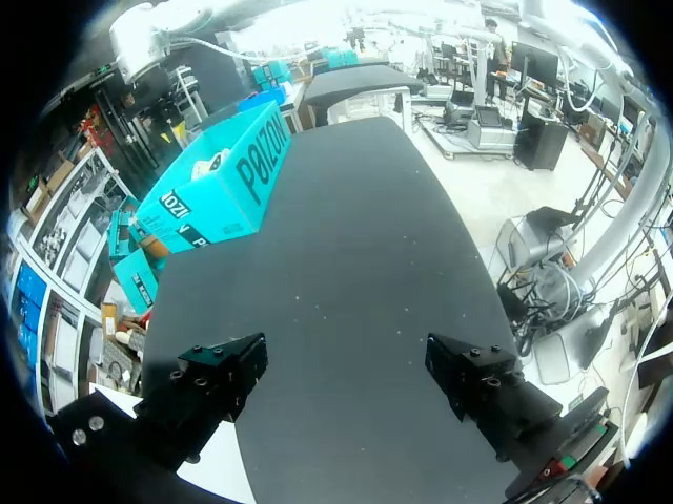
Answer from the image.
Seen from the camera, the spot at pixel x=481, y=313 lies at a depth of 0.255 m.
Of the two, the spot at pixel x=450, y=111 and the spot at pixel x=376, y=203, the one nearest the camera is the spot at pixel x=376, y=203.
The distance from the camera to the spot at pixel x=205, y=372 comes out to 0.064 m.
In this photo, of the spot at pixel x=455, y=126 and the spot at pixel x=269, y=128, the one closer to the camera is the spot at pixel x=269, y=128.
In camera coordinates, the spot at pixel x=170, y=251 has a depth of 0.430 m.
